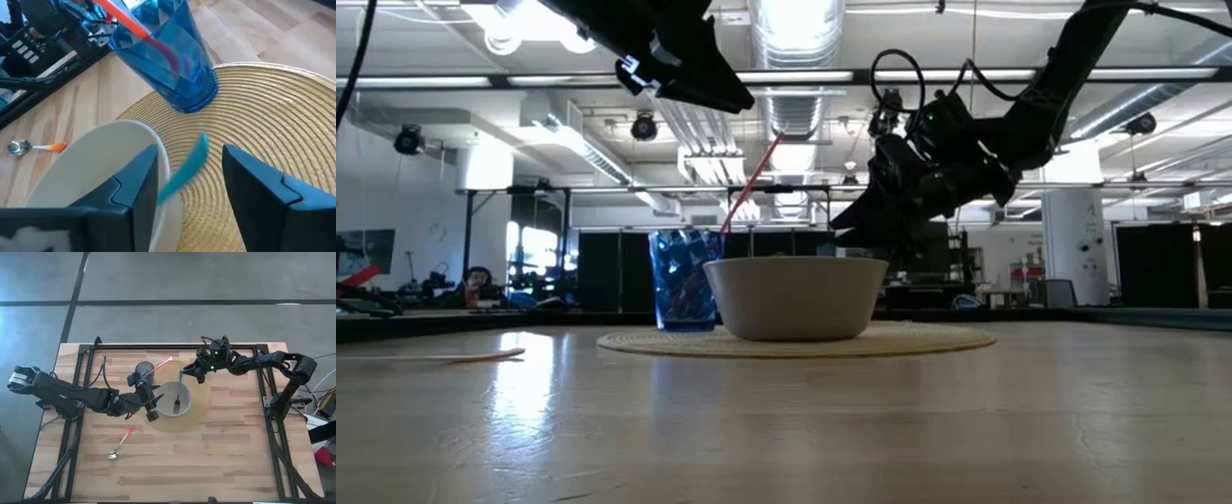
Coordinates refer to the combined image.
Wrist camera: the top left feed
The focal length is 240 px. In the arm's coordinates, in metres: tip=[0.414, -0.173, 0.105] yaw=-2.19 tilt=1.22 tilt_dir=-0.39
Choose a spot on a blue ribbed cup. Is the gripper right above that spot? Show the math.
Blue ribbed cup: pixel (175, 51)
Where the gripper would land: (265, 234)
Gap right in the image ≈ -0.020 m
Gap up in the image ≈ 0.138 m
Image right, in the arm's axes = (cos(yaw), sin(yaw)) = (cos(-2.19), sin(-2.19)) = (-0.580, -0.814)
Image up, in the arm's axes = (-sin(yaw), cos(yaw)) = (0.814, -0.580)
Move = gap right * image right + gap up * image up = -0.020 * (-0.580, -0.814) + 0.138 * (0.814, -0.580) = (0.124, -0.064) m
Goal = tip + move = (0.414, -0.173) + (0.124, -0.064) = (0.538, -0.237) m
Distance to move = sqrt(0.124^2 + (-0.064)^2) = 0.140 m
Lined up (within 0.02 m)? 0.140 >= 0.02, so no
